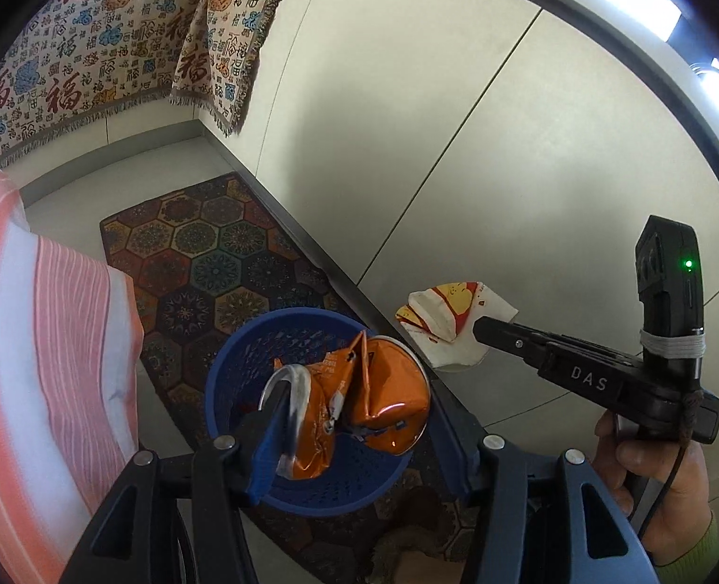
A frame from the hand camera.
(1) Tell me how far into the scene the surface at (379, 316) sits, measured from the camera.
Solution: 64.8 centimeters
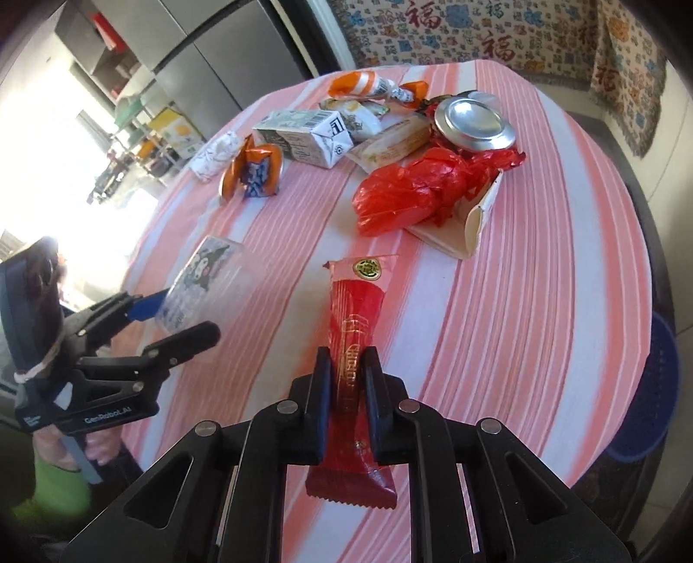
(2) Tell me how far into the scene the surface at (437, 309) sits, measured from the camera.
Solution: 15.9 centimeters
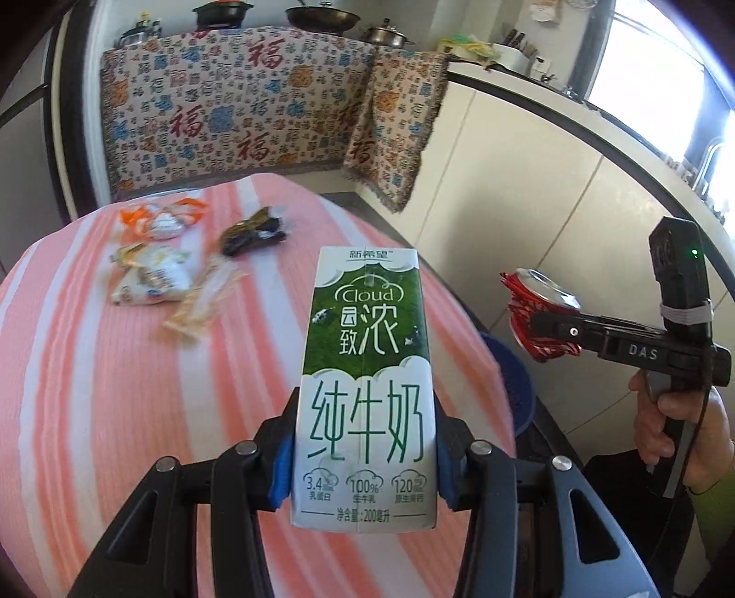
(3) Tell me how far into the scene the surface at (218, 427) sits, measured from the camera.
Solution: 16.1 centimeters
